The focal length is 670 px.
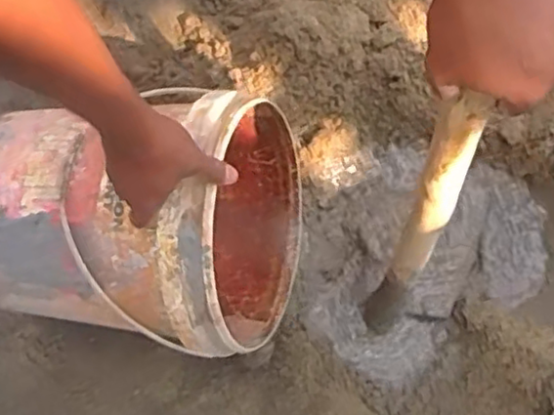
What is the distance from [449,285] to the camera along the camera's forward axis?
3.288 feet

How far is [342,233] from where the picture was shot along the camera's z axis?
3.387ft

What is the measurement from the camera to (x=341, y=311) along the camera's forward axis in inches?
39.59

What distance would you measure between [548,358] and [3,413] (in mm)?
744

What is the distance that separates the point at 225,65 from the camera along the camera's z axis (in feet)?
3.34

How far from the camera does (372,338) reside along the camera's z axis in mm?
1004

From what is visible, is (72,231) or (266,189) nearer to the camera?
(72,231)

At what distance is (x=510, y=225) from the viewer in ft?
3.30

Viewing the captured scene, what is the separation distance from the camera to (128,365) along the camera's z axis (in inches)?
36.37

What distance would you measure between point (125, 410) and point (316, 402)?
246 millimetres

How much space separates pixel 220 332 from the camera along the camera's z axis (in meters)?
0.72

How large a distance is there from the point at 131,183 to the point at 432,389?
582 mm

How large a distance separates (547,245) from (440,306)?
18.2 cm

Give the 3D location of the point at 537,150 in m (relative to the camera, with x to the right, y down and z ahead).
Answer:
(0.373, -0.081, 0.957)

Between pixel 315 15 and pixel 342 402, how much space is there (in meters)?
0.55

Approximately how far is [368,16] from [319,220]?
12.36 inches

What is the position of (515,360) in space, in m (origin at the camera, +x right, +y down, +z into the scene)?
(0.326, 0.210, 0.923)

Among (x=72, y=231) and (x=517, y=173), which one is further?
(x=517, y=173)

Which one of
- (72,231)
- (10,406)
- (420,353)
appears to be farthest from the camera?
(420,353)

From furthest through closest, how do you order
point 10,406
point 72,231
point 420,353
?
point 420,353 > point 10,406 > point 72,231

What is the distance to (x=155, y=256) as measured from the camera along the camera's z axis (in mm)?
687

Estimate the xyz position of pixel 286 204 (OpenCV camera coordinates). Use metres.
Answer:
(0.014, -0.004, 0.938)
